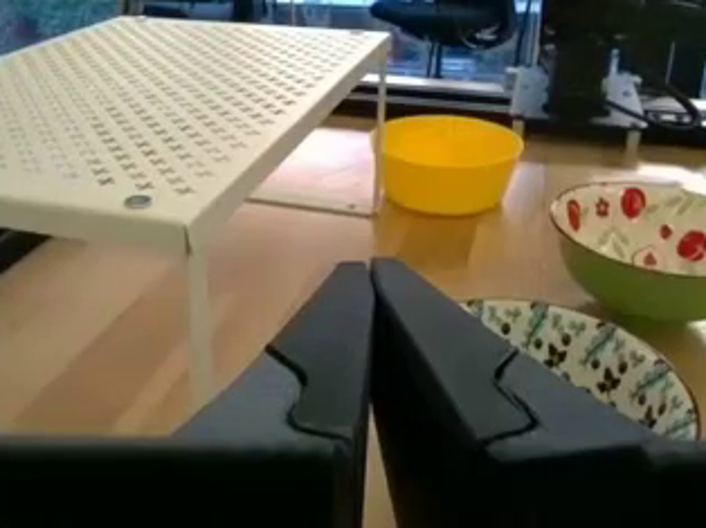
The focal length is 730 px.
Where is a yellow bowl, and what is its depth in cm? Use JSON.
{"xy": [464, 180], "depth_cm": 53.8}
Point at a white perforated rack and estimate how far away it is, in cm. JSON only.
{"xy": [104, 138], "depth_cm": 30.9}
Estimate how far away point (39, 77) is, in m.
0.400
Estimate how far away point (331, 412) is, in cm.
6.2
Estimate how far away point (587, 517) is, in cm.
4.0
